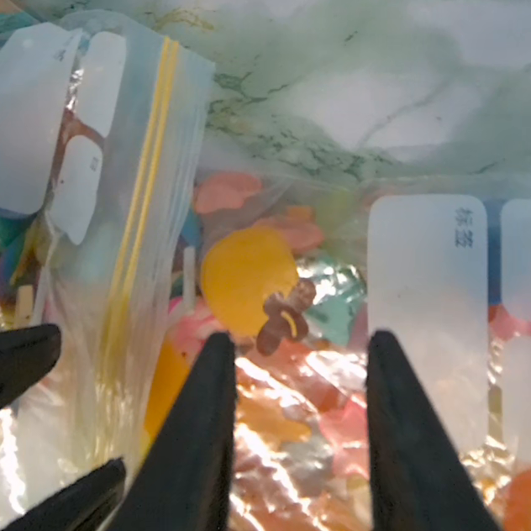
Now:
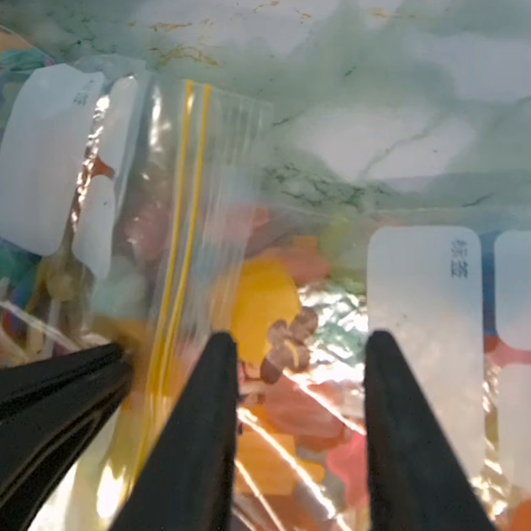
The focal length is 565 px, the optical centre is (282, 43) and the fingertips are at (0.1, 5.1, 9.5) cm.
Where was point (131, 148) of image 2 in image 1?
[117, 110]
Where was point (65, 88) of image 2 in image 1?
[46, 46]
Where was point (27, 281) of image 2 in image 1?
[15, 247]
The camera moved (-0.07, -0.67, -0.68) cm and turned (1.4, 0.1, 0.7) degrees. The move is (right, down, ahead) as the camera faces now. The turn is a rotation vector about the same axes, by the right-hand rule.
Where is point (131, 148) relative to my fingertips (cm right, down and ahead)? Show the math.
Same point in image 1: (117, 110)
Lens distortion: small, but non-square pixels can throw off triangulation
Estimated depth ≈ 17.3 cm
Right of the camera ≈ -4.6 cm
Down from the camera ≈ 3.0 cm
From the fingertips = (right, down, depth) - fingertips = (-4.6, 3.0, 17.3) - (0.1, 5.1, 9.5) = (-4.7, -2.1, 7.8) cm
Between the fingers? no
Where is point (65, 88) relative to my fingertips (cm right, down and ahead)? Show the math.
Same point in image 1: (46, 46)
Lens distortion: small, but non-square pixels can throw off triangulation
Estimated depth ≈ 18.3 cm
Right of the camera = (x - centre x) · depth / focal length = (65 - 282) · 18.3 / 565 = -7.0 cm
Down from the camera = (y - centre y) · depth / focal length = (88 - 43) · 18.3 / 565 = 1.5 cm
From the fingertips = (right, down, depth) - fingertips = (-7.0, 1.5, 18.3) - (0.1, 5.1, 9.5) = (-7.1, -3.6, 8.8) cm
Between the fingers? no
